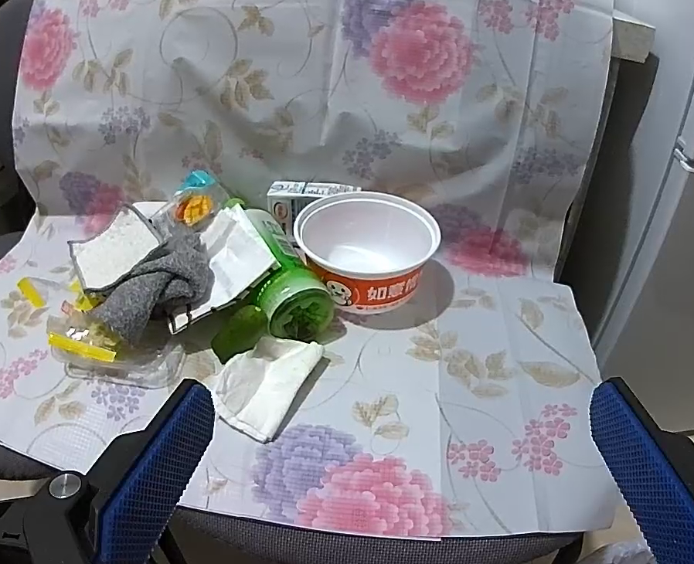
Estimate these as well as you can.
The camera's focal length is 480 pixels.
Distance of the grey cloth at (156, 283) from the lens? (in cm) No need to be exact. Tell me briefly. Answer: Around 40 cm.
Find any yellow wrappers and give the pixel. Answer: (81, 346)
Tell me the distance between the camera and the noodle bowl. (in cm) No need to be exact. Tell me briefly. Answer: The noodle bowl sits about 54 cm away.
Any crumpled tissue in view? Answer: yes
